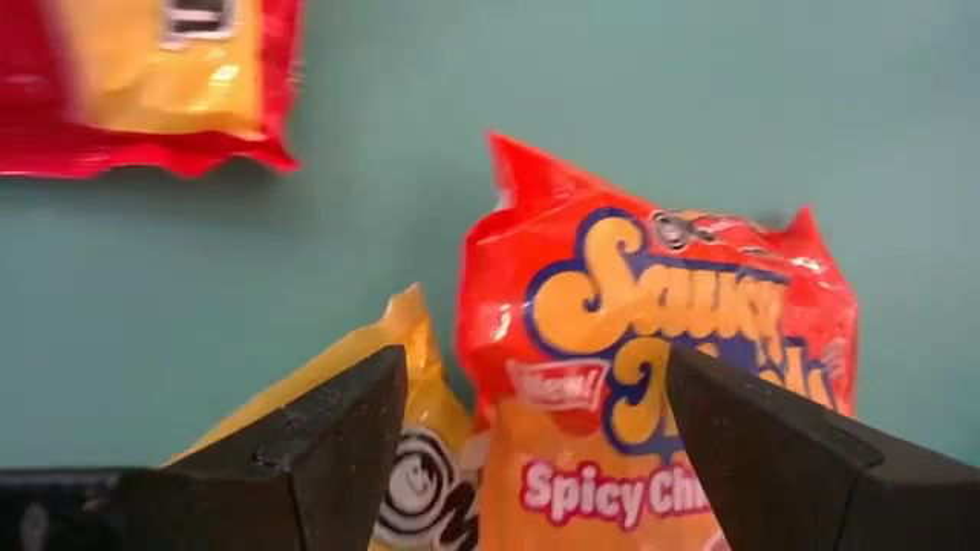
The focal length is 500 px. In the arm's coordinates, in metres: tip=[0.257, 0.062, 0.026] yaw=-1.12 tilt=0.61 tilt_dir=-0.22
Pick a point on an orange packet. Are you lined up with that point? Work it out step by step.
Orange packet: pixel (659, 384)
Spot straight below the gripper: (539, 367)
Error right in the image ≈ 0.024 m
Error up in the image ≈ -0.004 m
Image right, in the arm's axes = (cos(yaw), sin(yaw)) = (cos(-1.12), sin(-1.12)) = (0.436, -0.900)
Image up, in the arm's axes = (-sin(yaw), cos(yaw)) = (0.900, 0.436)
Move = error right * image right + error up * image up = 0.024 * (0.436, -0.900) + (-0.004) * (0.900, 0.436) = (0.007, -0.023) m
Goal = tip + move = (0.257, 0.062) + (0.007, -0.023) = (0.264, 0.039) m
Distance to move = sqrt(0.007^2 + (-0.023)^2) = 0.024 m
Lined up (within 0.02 m)? 0.024 >= 0.02, so no
